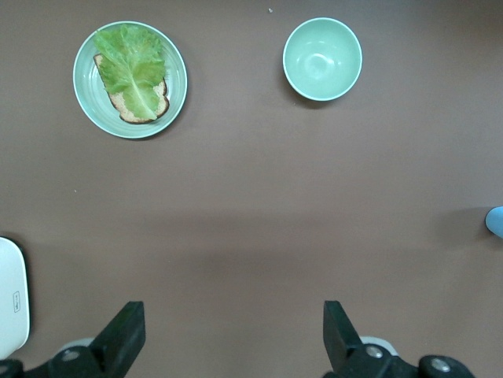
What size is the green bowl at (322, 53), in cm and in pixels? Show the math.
Physical size ~ 13.5 cm
Edges: (322, 17), (322, 100)
Size in pixels = 100 - 17 = 83 px
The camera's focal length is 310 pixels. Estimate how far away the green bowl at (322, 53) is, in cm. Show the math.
Distance from the camera = focal length * physical size / size in pixels = 310 * 13.5 / 83 = 50.4 cm
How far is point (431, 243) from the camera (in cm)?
61.2
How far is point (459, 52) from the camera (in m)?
0.565
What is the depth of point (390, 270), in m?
0.617
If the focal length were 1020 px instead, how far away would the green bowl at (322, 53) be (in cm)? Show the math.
Distance from the camera = focal length * physical size / size in pixels = 1020 * 13.5 / 83 = 165.9 cm
